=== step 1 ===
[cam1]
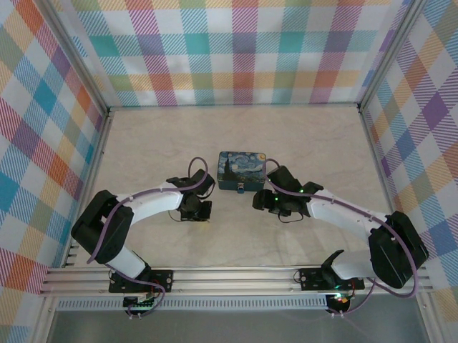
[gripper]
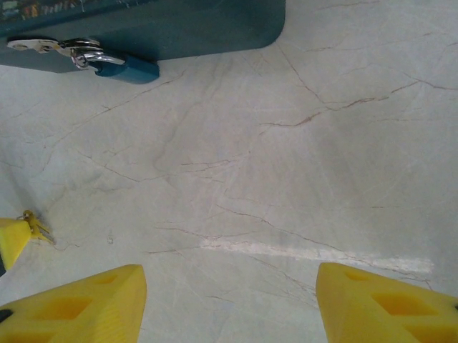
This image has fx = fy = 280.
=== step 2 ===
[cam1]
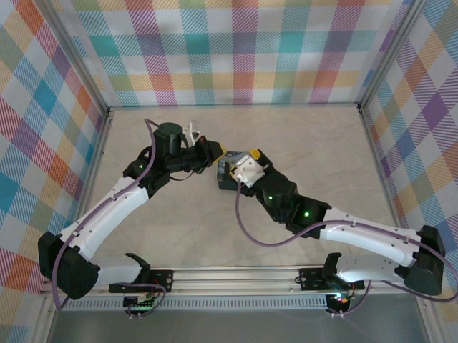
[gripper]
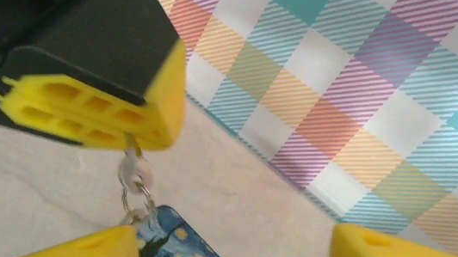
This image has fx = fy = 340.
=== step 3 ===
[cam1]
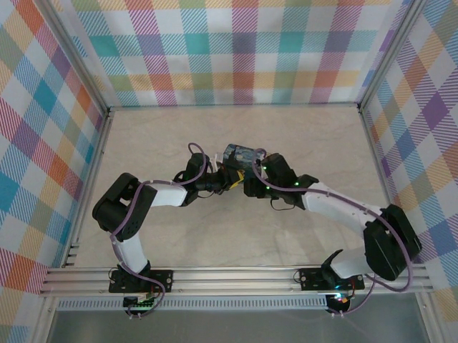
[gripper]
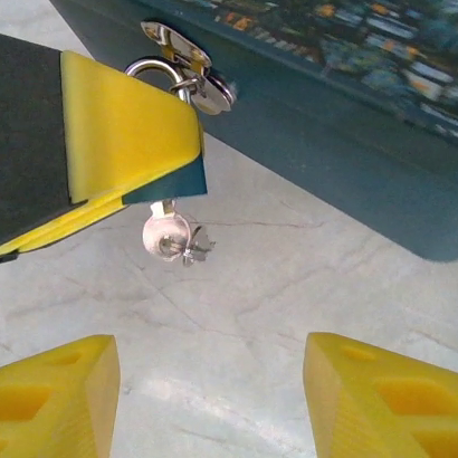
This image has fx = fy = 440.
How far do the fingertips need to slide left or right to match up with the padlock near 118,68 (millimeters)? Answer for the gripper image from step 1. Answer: left 56
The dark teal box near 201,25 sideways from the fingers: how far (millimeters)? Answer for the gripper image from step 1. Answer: left 11
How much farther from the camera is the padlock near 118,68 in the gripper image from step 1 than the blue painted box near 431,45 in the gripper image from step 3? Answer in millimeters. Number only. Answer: 60
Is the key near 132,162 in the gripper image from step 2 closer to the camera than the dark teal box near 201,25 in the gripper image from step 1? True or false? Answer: False.
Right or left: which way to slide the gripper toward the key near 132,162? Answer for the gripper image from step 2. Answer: left
